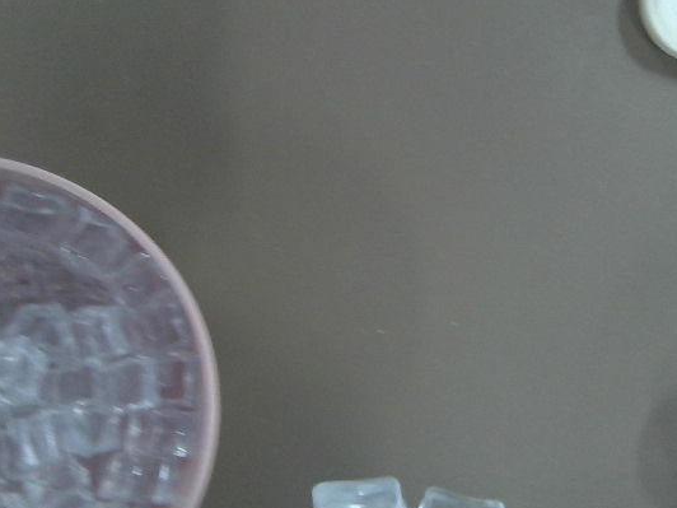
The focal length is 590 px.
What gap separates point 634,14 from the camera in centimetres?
33.3

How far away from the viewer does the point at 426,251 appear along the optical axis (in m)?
0.327

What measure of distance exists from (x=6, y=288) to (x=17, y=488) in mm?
88

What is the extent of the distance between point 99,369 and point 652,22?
342 mm

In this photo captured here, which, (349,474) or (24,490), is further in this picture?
(349,474)

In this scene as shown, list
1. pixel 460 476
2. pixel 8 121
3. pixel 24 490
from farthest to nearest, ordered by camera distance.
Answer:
pixel 460 476 > pixel 8 121 > pixel 24 490

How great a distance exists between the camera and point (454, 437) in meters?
0.330

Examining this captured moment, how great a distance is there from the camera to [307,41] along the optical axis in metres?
0.320

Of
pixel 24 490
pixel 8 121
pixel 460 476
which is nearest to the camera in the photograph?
pixel 24 490

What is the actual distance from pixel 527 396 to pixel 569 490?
2.46 inches

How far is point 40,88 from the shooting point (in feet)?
1.019

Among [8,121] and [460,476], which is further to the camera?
[460,476]

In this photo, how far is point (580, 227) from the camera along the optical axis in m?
0.333

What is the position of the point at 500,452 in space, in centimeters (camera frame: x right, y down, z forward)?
(9.3, 11.4, 33.3)

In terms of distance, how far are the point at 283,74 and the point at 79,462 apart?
21.4 centimetres

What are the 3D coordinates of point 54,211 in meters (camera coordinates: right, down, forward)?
(-0.112, -0.016, 0.239)

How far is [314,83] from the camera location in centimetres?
32.0

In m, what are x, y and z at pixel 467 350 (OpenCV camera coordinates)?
(0.073, 0.055, 0.330)

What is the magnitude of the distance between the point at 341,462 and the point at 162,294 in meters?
0.142

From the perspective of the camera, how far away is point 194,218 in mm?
317

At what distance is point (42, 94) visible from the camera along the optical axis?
311 mm

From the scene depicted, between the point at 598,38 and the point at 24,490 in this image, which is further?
the point at 598,38

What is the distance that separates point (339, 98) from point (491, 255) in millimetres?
121
